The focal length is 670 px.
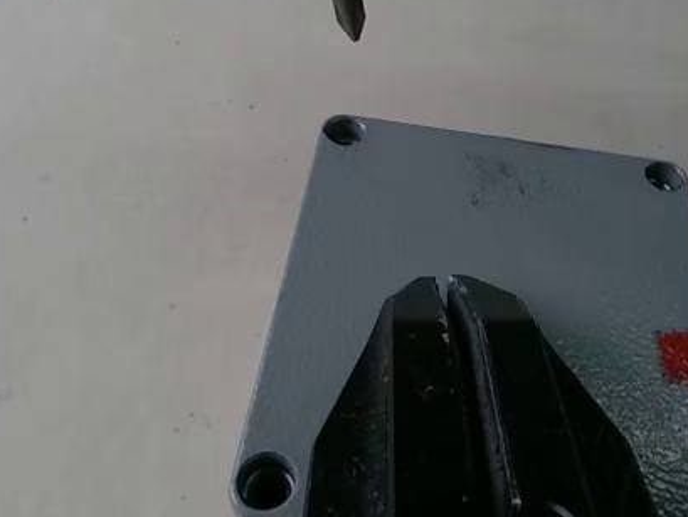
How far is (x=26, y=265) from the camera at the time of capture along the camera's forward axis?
0.574ft

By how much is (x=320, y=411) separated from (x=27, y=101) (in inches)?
6.46

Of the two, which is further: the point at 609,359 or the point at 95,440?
the point at 95,440

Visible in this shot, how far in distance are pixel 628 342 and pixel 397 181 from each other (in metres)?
0.049

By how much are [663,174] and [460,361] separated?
0.240 feet

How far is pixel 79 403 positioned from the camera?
154mm

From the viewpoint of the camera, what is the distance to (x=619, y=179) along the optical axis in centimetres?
12.5

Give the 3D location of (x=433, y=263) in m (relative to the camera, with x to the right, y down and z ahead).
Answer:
(0.015, 0.001, 0.113)

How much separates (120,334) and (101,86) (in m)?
0.092

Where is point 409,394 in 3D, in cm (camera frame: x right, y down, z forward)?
(0.7, 1.4, 6.9)

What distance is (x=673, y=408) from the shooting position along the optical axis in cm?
10.0

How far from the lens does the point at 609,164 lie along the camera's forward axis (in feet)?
0.416

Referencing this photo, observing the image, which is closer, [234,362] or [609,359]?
[609,359]

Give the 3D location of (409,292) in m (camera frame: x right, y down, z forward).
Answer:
(0.010, 0.005, 0.097)

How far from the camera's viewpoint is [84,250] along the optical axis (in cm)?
17.8

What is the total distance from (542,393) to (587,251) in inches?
2.14

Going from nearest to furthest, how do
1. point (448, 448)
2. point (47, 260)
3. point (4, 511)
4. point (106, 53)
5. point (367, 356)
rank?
point (448, 448)
point (367, 356)
point (4, 511)
point (47, 260)
point (106, 53)

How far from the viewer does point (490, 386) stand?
2.76 inches

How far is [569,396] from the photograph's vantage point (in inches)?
2.81

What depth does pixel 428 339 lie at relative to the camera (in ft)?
0.263

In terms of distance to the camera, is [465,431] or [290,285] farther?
[290,285]

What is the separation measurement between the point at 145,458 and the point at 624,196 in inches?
4.47

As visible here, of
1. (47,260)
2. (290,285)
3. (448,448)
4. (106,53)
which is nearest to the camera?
(448,448)
